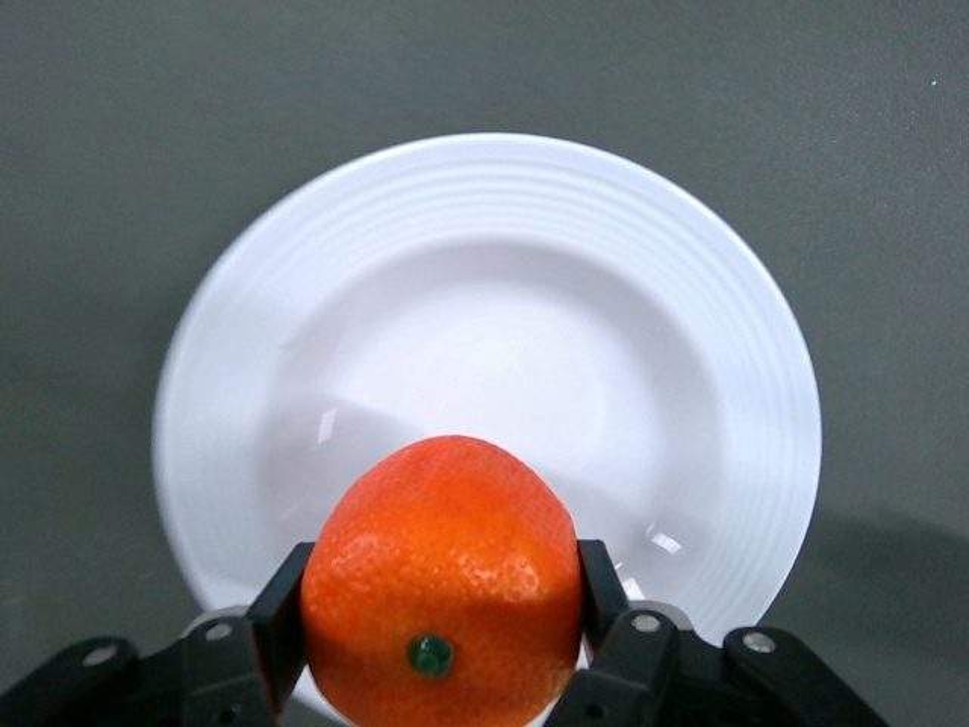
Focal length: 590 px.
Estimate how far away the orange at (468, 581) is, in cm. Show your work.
Physical size ≈ 6.1 cm
Opposite edges: (302, 581), (580, 581)
Size in the image = 580 − 302 = 278 px
Depth = focal length × physical size / size in the image = 590 × 6.1 / 278 = 12.9 cm
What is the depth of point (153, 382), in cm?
22.1
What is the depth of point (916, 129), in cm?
20.3
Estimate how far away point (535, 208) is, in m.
0.19
